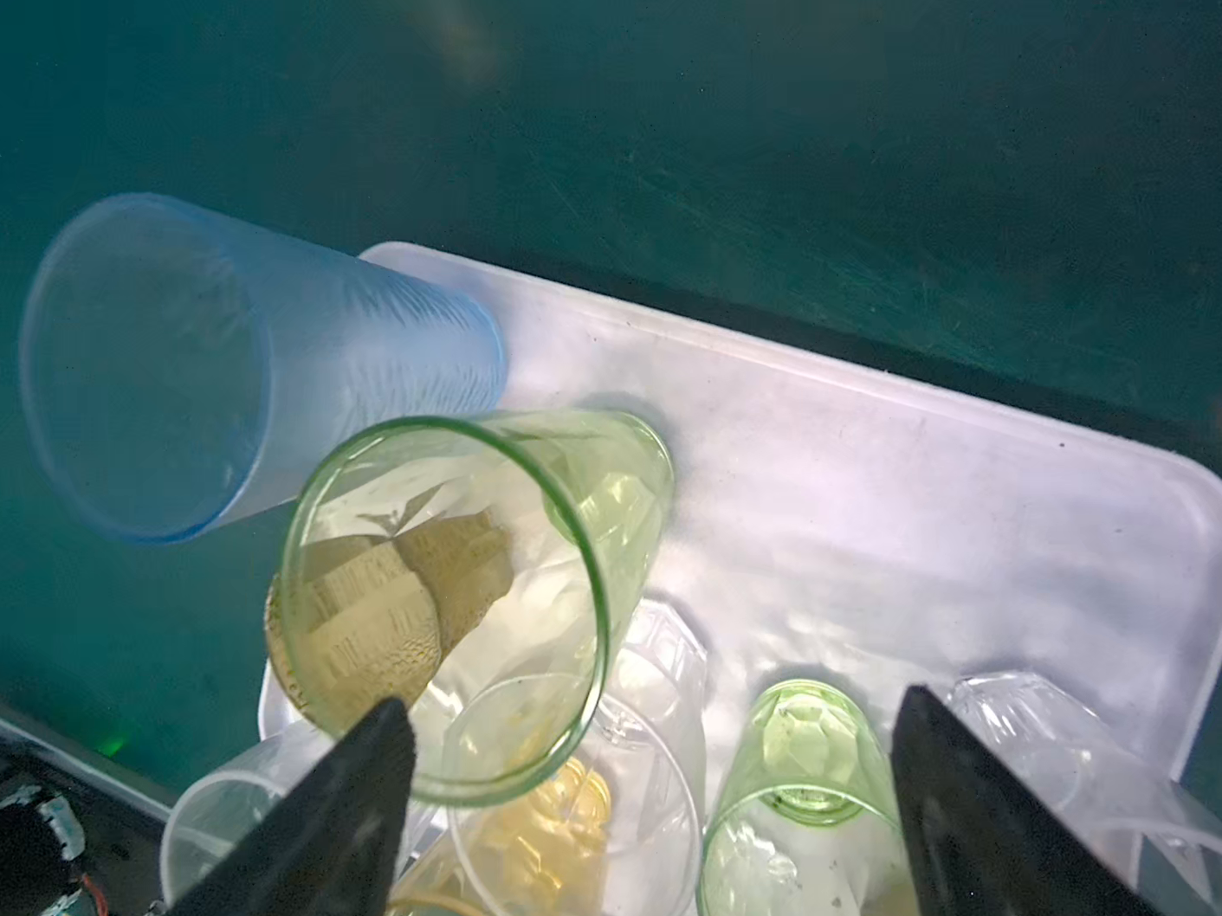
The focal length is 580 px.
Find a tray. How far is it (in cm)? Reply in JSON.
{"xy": [908, 532], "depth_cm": 23.6}
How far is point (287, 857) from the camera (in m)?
0.063
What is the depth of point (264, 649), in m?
0.322
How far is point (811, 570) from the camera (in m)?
0.246
